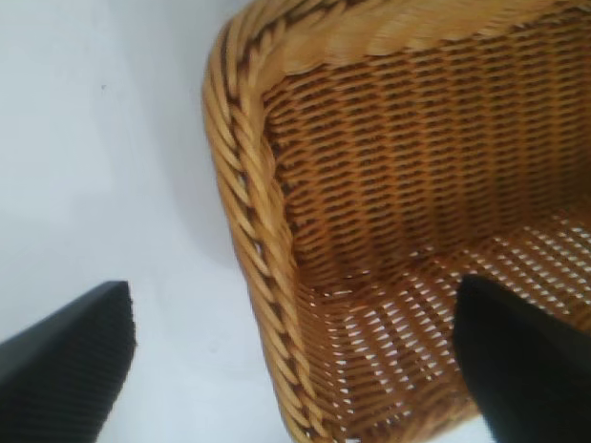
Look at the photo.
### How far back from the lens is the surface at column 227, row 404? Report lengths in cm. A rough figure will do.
The surface at column 227, row 404 sits about 29 cm away.

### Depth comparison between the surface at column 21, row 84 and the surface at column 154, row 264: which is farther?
It's the surface at column 154, row 264.

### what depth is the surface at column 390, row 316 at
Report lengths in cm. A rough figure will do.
Maybe 26 cm.

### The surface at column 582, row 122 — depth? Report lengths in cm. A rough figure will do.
It's roughly 29 cm from the lens.

